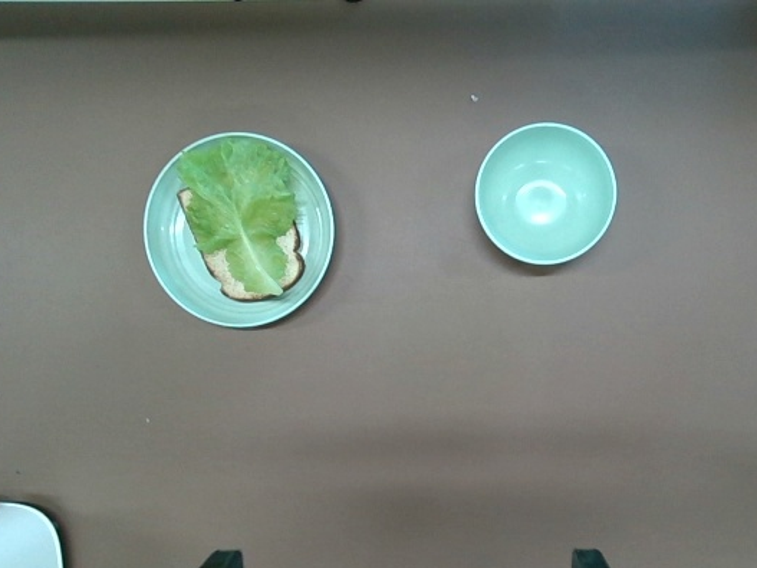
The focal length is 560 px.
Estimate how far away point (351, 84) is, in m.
0.582
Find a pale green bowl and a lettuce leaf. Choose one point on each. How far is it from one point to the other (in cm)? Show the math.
Pale green bowl: pixel (546, 190), depth ≈ 57.3 cm
Lettuce leaf: pixel (236, 179), depth ≈ 56.0 cm
Offset in the image plane ≈ 31.6 cm
Depth offset = 57.3 - 56.0 = 1.3 cm
Total distance = √(offset in the image plane² + depth offset²) = √(31.6² + 1.3²) = 31.6 cm
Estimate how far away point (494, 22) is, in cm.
57.4
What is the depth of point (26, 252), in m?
0.604
